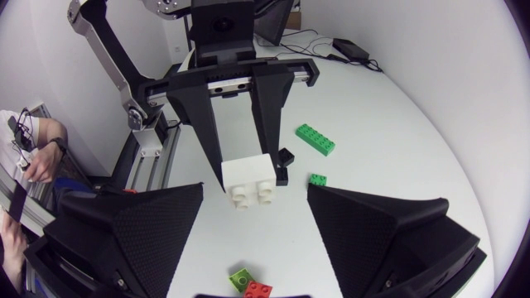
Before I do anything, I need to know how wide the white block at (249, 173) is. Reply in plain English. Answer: The width across the white block at (249, 173) works out to 1.2 in.
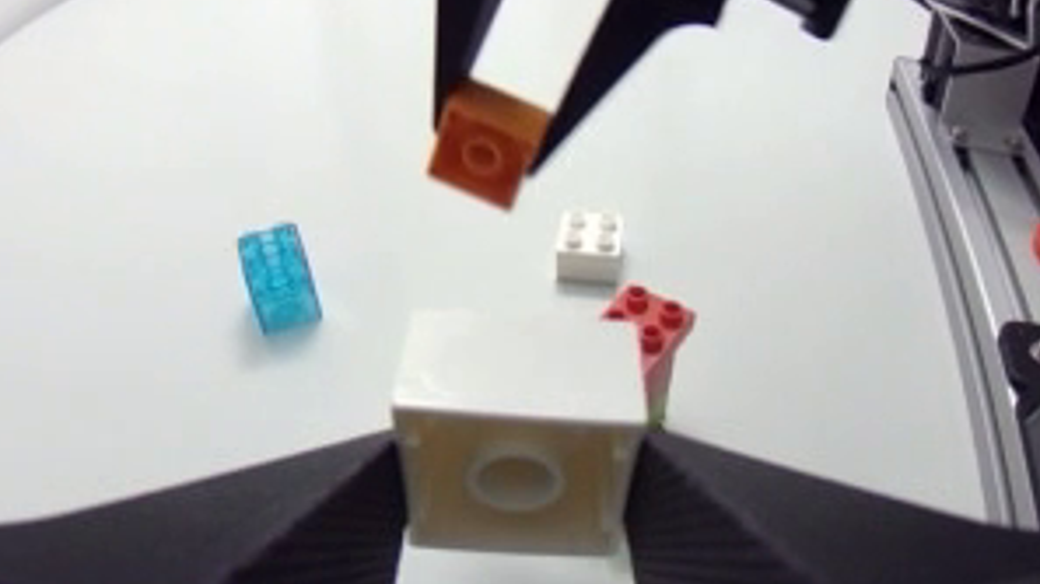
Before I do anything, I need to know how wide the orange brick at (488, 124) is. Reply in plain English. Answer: The width across the orange brick at (488, 124) works out to 1.2 in.
